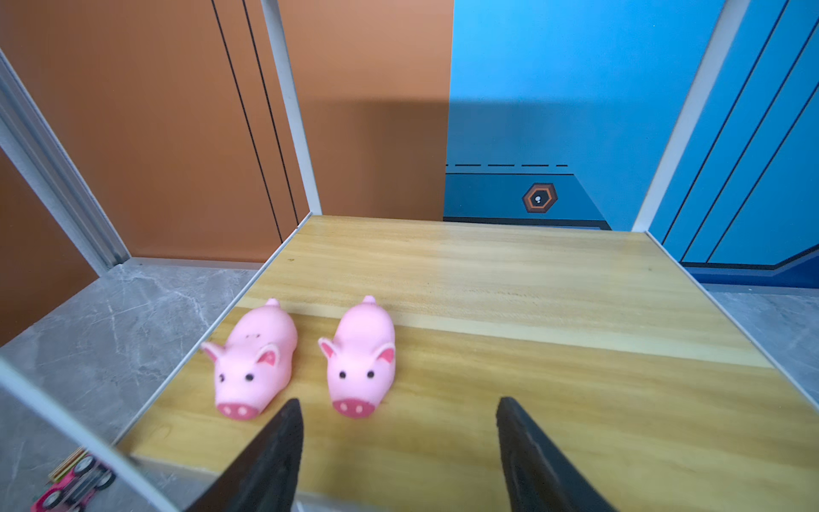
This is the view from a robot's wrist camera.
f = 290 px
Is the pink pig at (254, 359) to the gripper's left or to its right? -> It's left for the pink pig at (254, 359).
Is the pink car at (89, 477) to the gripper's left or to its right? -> It's left for the pink car at (89, 477).
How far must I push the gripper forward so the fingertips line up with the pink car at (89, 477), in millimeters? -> I'd say 73 mm.
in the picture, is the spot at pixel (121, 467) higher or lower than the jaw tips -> In the picture, the spot at pixel (121, 467) appears lower than the jaw tips.
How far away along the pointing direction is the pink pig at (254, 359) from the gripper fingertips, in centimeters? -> 2.7 cm forward.
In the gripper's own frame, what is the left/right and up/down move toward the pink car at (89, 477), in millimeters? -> It's 254 mm left and 179 mm down.
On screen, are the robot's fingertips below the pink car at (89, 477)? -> No.
